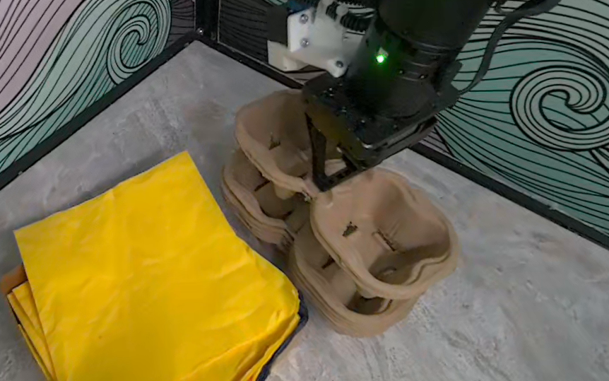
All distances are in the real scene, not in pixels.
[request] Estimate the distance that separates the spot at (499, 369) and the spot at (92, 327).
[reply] ~14.7 inches.
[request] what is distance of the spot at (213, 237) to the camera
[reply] ~18.2 inches.
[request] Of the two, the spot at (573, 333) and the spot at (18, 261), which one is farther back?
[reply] The spot at (573, 333).
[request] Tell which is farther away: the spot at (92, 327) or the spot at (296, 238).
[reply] The spot at (296, 238).
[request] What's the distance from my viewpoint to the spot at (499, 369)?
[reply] ~19.9 inches.
